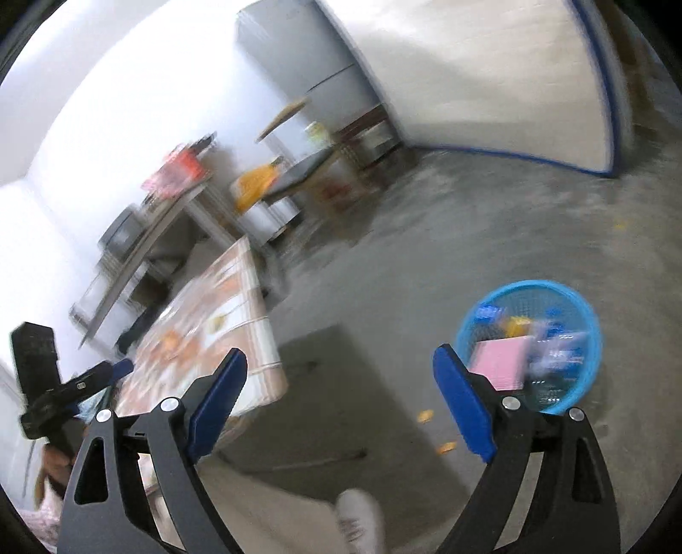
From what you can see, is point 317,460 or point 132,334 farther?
point 132,334

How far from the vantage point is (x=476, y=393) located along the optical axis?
0.077 m

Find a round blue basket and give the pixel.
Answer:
(573, 298)

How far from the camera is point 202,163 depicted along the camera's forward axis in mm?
1981

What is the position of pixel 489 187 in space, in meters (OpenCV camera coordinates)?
(0.648, -0.404, 0.947)

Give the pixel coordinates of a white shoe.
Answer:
[358, 520]

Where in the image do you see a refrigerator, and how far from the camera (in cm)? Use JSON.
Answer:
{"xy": [307, 72], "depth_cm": 138.4}

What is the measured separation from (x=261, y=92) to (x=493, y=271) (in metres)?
2.316

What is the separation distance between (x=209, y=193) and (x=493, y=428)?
2031 millimetres

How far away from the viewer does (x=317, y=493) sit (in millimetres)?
539

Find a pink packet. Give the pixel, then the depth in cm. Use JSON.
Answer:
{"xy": [503, 362], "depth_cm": 31.4}

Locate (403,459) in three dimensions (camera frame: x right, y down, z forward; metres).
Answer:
(0.154, 0.421, 0.502)

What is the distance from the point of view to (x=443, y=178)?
3.943ft

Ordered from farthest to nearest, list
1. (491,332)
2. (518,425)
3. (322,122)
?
1. (322,122)
2. (491,332)
3. (518,425)

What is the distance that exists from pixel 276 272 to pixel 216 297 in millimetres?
1131

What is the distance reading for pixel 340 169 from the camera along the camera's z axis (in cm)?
149.4

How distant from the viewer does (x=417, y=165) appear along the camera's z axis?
145.6cm

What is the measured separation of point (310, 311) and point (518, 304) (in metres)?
0.860

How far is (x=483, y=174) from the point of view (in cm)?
102.4

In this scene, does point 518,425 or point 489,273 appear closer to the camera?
point 518,425

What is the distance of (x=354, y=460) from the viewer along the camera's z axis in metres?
0.569
